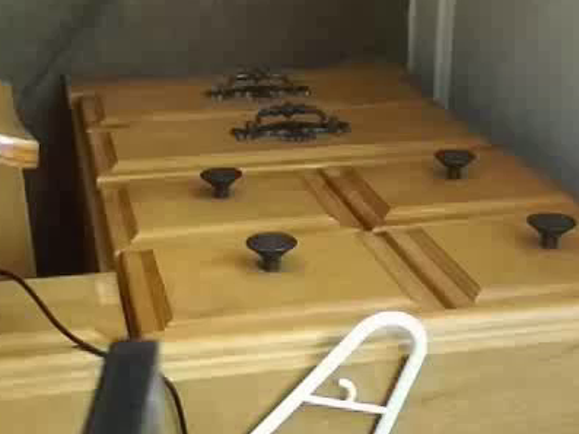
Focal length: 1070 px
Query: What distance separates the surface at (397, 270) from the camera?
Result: I'd say 646mm.
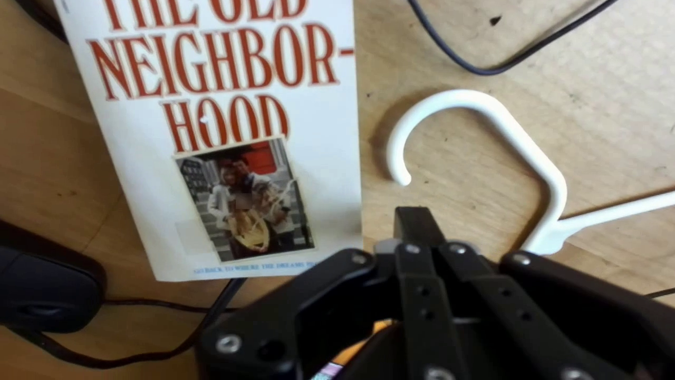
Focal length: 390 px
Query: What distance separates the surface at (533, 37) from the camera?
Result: I'd say 166mm.
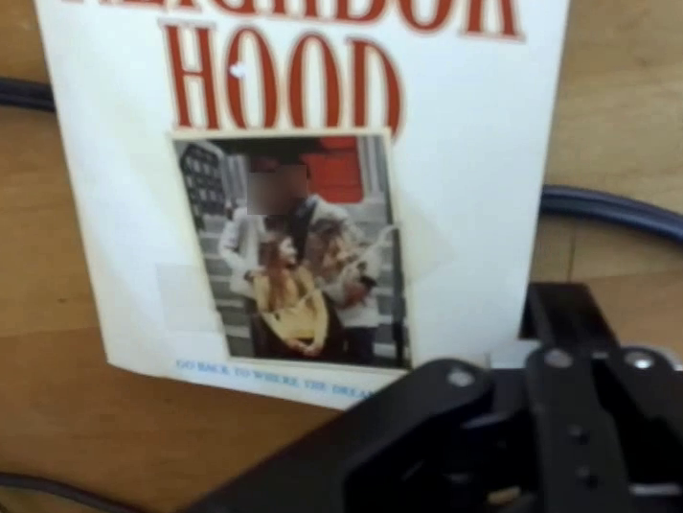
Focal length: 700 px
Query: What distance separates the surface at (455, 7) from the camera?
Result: I'd say 128mm.
